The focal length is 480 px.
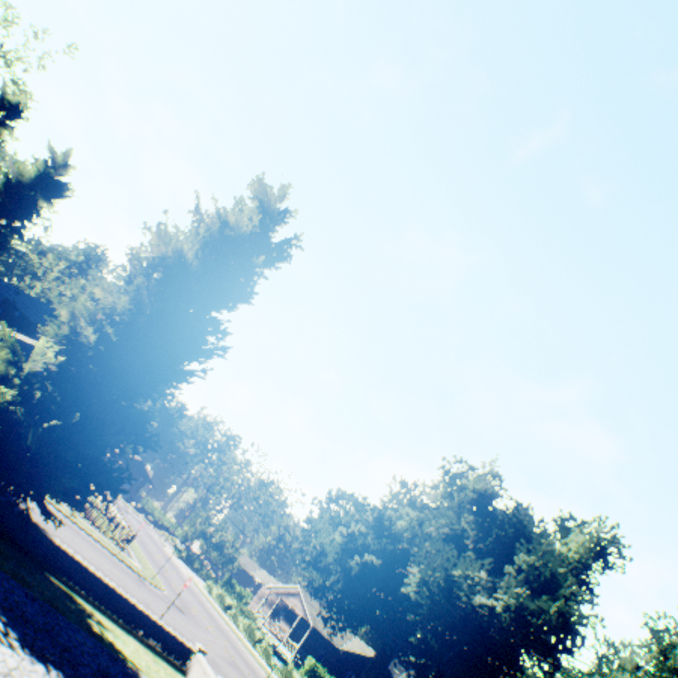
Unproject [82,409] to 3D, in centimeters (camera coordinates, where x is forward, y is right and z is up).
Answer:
(1448, -809, -218)

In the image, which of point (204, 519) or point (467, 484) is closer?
point (467, 484)

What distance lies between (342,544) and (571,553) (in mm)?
16298

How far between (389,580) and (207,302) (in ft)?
94.5

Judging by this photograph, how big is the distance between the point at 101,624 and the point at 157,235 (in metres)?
13.3

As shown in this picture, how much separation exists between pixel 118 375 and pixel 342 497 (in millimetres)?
31498

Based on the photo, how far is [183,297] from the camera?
55.1 ft

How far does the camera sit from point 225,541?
6472 centimetres

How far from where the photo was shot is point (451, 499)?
41876 millimetres

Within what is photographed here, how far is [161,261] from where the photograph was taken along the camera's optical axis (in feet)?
57.7

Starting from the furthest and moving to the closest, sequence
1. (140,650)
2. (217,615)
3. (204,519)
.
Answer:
(204,519)
(217,615)
(140,650)

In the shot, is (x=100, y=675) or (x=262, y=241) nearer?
(x=100, y=675)

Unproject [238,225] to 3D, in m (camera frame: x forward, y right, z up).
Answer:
(17.99, -3.86, 4.31)

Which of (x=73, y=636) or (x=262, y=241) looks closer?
(x=73, y=636)

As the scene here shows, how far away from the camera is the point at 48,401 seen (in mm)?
14372

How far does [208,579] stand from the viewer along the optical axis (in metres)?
64.2

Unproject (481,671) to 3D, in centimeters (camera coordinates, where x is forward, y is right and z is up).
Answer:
(3131, 885, -2102)

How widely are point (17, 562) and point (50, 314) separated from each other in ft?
111

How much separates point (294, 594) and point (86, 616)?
4486cm

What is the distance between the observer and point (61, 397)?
47.7ft

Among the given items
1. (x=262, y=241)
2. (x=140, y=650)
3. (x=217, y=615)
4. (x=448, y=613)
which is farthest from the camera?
(x=217, y=615)

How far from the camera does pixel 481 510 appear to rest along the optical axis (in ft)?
134

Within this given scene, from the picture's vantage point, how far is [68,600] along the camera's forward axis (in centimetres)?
1474
